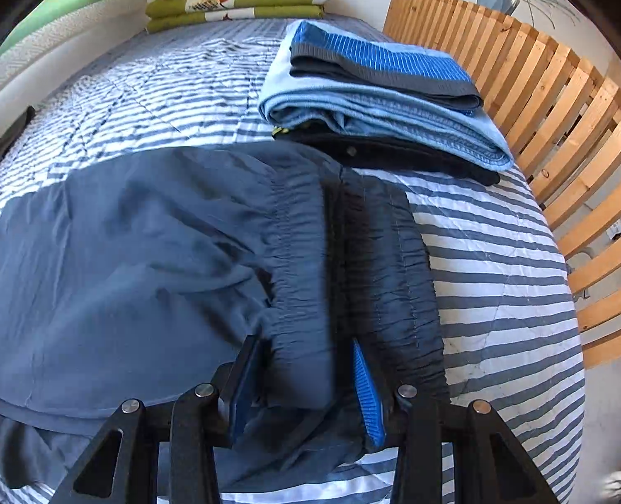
Q1. Where along the depth axis is the surface at column 489, row 205, counting from the camera?
A1. Roughly 224 mm.

Q2. Where along the depth axis is the surface at column 396, row 75, counting from the camera?
A2. Roughly 196 mm.

Q3. Where along the depth axis is the surface at column 469, row 134, counting from the camera?
A3. Roughly 179 mm.

Q4. Where along the depth axis is the surface at column 162, row 366, counting from the camera?
A4. Roughly 90 mm.

Q5. Where along the depth axis is the surface at column 369, row 474, counting from the camera?
A5. Roughly 95 mm.

Q6. Where along the depth axis is the surface at column 247, row 245, counting from the camera?
A6. Roughly 122 mm.

Q7. How far does the camera sit from the surface at column 288, row 416?
A7. Roughly 89 mm.

